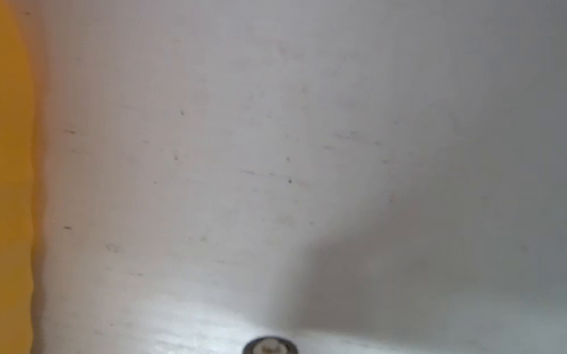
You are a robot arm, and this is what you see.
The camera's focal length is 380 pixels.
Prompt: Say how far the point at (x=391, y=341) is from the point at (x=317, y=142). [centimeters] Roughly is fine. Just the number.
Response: 6

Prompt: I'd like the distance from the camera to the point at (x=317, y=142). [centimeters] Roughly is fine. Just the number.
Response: 10

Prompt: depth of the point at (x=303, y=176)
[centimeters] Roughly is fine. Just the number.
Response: 11

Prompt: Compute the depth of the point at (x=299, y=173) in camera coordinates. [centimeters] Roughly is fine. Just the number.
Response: 11

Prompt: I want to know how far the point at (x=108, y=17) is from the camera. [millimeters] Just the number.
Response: 102

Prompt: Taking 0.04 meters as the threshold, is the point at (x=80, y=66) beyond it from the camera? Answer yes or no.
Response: yes

